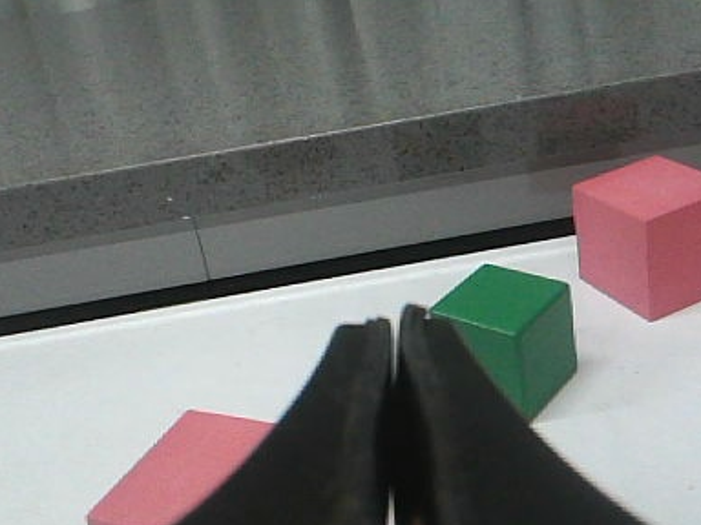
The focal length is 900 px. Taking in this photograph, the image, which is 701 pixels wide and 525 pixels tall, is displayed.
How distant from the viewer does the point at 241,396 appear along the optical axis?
1.539ft

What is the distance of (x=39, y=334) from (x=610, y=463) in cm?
34.5

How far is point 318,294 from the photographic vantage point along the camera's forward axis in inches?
21.39

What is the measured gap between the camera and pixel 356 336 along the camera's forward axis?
0.355ft

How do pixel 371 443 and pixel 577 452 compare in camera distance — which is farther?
pixel 577 452

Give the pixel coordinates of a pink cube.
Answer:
(181, 498)

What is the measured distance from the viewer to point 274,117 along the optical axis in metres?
0.557

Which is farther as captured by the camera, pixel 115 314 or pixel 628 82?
pixel 115 314

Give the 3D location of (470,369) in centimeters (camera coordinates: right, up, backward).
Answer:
(1.3, -1.1, -9.8)

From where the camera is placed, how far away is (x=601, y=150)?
53.1 cm

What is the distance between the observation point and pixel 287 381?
1.552ft

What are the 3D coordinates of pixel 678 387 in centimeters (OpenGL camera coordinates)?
(15.1, -5.7, -41.6)

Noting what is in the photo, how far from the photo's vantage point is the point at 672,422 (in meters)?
0.397

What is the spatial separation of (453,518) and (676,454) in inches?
13.40

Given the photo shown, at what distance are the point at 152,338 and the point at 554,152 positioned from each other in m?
0.259

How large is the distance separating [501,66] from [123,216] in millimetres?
256

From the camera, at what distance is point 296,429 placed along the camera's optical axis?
8.7 centimetres

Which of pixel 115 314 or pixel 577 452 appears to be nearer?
pixel 577 452
